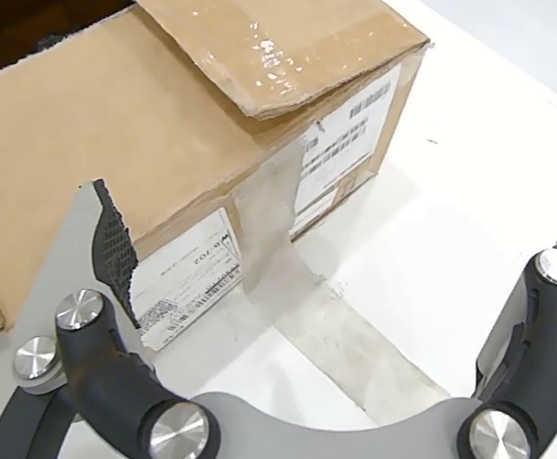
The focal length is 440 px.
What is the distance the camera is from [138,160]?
0.203 meters

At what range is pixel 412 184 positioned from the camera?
0.370 m

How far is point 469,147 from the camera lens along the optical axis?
0.383 meters

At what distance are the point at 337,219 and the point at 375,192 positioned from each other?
0.136 feet

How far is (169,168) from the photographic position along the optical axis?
7.93 inches

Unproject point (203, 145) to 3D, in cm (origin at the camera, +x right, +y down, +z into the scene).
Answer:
(-3.6, -3.7, 20.5)

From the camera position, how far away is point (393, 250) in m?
0.349

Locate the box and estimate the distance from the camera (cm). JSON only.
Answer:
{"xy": [97, 57], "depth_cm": 22.4}

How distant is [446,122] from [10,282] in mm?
346

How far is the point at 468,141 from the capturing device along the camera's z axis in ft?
1.262

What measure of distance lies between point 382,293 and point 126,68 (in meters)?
0.229

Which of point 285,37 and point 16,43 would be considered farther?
point 16,43

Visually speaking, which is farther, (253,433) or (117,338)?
(117,338)

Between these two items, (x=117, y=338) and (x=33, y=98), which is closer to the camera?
(x=117, y=338)

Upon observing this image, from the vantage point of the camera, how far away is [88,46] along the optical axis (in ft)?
0.743

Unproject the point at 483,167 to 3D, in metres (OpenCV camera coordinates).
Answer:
(0.179, -0.051, 0.374)

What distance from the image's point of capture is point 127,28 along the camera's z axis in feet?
0.755
